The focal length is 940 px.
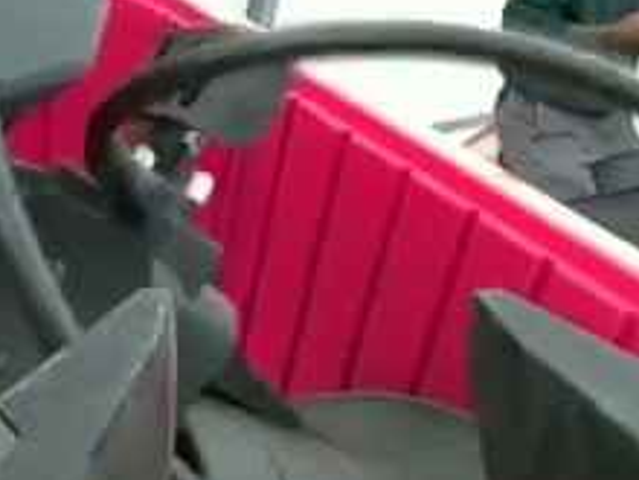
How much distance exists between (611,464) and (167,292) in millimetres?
52

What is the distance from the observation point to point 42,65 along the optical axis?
0.493 feet

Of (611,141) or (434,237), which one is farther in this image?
(611,141)

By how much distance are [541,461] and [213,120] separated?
6.32 inches

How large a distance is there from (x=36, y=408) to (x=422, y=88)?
10.011ft

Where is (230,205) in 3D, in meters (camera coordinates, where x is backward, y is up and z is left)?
(-0.434, 0.016, 0.042)

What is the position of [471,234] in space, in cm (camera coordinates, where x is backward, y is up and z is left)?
(-33.8, 0.3, -5.2)

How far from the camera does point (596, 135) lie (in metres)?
2.222

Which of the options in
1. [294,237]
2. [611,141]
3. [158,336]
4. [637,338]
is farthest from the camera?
[611,141]

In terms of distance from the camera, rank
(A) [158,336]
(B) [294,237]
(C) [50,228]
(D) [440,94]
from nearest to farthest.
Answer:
(A) [158,336]
(C) [50,228]
(B) [294,237]
(D) [440,94]

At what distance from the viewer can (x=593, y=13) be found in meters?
2.101

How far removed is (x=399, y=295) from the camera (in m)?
0.366

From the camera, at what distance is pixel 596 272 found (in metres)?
0.311

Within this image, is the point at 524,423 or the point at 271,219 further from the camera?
the point at 271,219

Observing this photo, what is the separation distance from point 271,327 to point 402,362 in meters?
0.080

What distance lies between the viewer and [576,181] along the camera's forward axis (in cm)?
216.5

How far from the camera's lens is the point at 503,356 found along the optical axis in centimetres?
9.7

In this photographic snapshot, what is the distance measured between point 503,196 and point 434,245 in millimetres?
32

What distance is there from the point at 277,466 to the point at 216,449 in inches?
0.78

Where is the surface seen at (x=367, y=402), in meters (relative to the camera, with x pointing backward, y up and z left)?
(-0.345, -0.057, -0.016)

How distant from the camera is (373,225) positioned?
0.368 meters

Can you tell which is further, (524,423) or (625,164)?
(625,164)

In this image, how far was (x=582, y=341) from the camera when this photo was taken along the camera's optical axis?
3.68 inches
